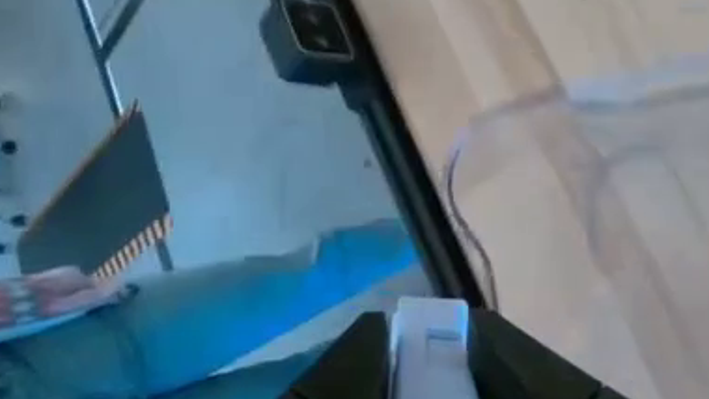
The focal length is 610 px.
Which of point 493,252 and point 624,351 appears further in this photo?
point 493,252

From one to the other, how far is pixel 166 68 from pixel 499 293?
1.95m

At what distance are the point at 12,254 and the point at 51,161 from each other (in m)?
0.55

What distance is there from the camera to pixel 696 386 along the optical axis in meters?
0.27

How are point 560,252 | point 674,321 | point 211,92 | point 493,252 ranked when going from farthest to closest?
1. point 211,92
2. point 493,252
3. point 560,252
4. point 674,321

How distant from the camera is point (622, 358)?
0.948 feet

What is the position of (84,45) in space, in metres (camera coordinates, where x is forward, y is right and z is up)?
(2.503, -1.078, 0.614)

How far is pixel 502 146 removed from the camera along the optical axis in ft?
1.08

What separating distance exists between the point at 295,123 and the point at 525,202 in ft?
4.49

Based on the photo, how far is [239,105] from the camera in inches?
71.61

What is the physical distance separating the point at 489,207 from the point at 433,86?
80mm

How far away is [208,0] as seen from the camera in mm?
1906

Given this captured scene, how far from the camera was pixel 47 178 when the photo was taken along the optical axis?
2811 millimetres

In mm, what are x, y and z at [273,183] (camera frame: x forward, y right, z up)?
(1725, -226, 43)

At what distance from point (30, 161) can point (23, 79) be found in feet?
1.32

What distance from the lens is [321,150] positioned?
5.205 feet

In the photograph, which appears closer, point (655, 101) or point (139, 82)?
point (655, 101)

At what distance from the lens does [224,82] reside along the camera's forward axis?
186.6cm

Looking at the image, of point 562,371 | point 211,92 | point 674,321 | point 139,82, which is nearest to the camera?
point 562,371

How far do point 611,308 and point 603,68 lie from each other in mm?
118

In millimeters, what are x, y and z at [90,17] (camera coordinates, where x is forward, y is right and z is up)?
(2448, -1030, 709)

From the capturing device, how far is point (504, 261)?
1.091 ft

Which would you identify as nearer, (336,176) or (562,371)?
(562,371)
